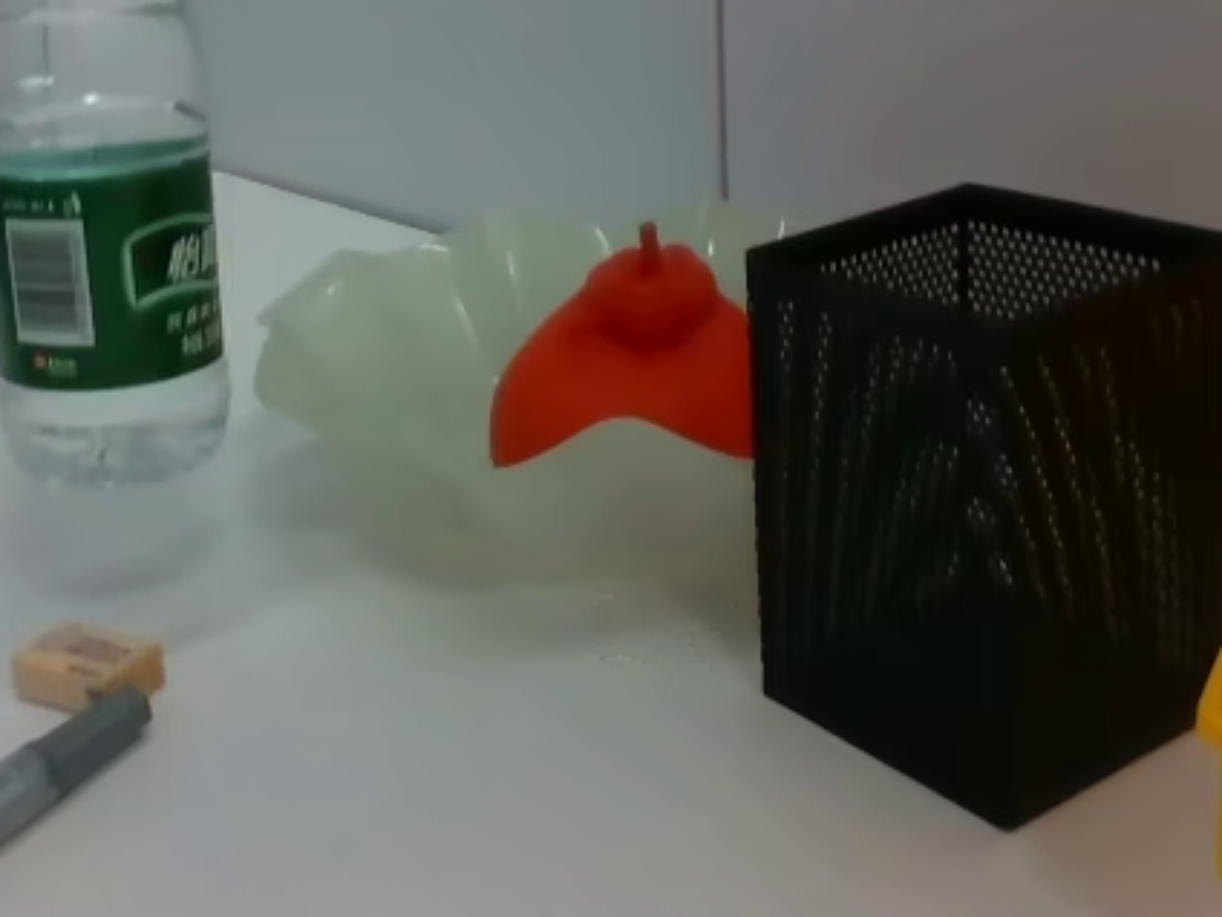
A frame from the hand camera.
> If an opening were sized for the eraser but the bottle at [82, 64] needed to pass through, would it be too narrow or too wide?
too narrow
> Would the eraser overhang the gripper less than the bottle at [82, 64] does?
yes
